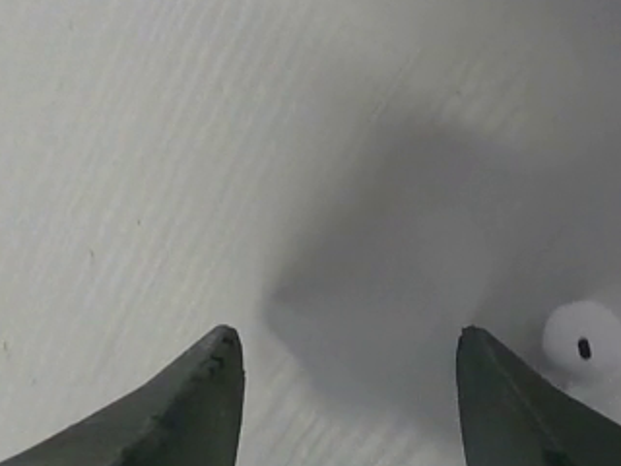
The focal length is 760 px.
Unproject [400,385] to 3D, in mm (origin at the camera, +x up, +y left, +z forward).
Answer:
(-32, -19, 157)

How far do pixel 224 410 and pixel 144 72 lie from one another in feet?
0.249

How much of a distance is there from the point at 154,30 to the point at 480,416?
0.102 meters

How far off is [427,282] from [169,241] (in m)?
0.057

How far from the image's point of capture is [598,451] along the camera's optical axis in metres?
0.084

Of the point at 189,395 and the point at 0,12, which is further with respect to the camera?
the point at 0,12

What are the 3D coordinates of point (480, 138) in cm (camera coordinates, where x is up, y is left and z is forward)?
(1.8, -3.3, 14.3)

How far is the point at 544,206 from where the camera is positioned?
0.142 metres

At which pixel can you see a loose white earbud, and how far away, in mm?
[585, 340], 143 mm

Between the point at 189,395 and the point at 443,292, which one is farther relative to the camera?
the point at 443,292

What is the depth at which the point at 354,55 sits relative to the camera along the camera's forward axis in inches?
5.83

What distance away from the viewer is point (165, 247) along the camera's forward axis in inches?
6.64

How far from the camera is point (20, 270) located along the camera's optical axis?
0.596 ft

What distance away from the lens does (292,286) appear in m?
0.161

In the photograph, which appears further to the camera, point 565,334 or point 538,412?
point 565,334

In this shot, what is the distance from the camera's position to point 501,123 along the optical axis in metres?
0.142

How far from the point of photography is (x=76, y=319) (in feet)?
0.588

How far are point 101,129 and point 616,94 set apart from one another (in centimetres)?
10.7
